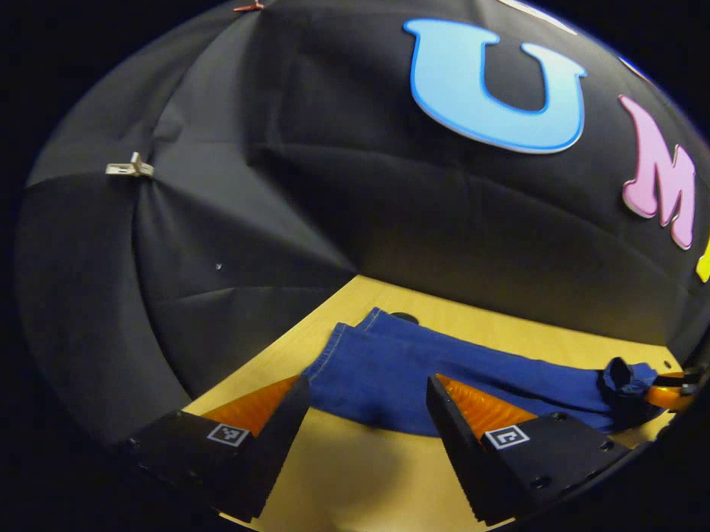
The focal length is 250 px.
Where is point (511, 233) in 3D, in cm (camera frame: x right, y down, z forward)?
(26.2, -6.4, 34.3)

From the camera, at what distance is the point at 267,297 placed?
0.513m

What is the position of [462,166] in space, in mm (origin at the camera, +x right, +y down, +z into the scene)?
(163, -177, 319)

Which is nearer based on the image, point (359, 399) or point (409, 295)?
point (359, 399)

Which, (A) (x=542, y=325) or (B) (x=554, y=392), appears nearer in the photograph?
(B) (x=554, y=392)

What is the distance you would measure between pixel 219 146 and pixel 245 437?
1.790ft

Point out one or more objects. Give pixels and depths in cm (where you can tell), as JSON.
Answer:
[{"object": "black cloth wall", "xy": [418, 220], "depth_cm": 40.2}, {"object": "wooden table", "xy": [357, 477]}]

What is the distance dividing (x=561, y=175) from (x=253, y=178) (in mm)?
566

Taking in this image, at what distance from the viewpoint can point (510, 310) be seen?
1.410ft

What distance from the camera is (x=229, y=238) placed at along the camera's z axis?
1.463ft

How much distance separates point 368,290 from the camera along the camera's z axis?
0.491 metres

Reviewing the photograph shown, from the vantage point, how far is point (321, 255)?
19.69 inches

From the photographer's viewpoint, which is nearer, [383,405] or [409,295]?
[383,405]

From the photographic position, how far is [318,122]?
0.363m

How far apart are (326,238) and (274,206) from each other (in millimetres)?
132

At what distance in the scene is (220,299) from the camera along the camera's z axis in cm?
47.4

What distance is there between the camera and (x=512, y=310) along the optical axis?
0.427 metres

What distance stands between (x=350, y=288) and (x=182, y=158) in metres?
0.483
